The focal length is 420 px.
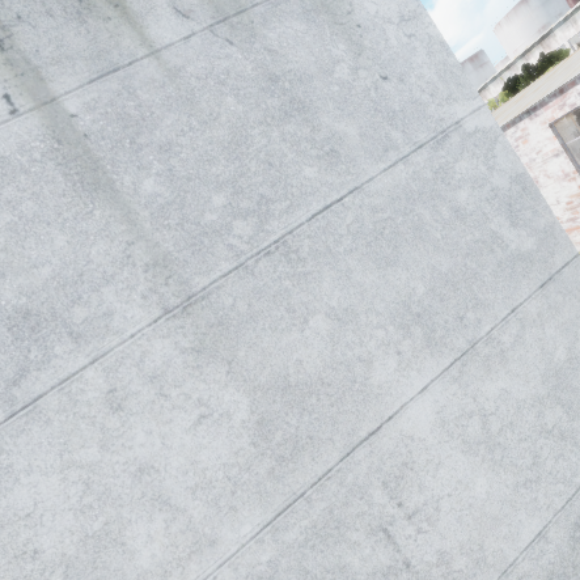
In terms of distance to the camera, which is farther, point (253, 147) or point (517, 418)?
point (517, 418)

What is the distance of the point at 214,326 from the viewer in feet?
8.22

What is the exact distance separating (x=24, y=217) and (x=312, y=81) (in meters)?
2.00

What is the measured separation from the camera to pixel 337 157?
2867mm

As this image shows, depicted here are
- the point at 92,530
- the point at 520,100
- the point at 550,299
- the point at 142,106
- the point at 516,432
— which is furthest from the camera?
the point at 520,100

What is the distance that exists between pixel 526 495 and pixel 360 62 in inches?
128

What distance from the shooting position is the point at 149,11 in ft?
8.70

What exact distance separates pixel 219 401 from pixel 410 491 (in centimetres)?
139

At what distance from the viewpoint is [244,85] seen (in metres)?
2.75

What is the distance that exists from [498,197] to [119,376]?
290 cm

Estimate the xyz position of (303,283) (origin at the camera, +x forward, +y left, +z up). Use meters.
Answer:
(2.69, -0.08, 0.04)

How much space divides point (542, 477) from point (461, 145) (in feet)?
8.07

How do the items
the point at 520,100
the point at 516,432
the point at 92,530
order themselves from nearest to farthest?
the point at 92,530, the point at 516,432, the point at 520,100

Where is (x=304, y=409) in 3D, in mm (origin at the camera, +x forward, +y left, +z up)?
(2587, -88, -746)

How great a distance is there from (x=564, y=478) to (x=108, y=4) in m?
4.41

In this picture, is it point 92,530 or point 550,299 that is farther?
point 550,299

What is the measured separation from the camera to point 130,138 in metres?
2.52

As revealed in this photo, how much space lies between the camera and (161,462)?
2.33 m

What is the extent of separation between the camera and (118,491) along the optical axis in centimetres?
226

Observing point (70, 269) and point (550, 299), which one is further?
point (550, 299)

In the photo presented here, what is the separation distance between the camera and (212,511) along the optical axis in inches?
93.3

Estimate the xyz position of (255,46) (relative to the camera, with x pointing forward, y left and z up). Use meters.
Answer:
(2.81, 0.23, 1.60)

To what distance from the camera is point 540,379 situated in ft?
10.1
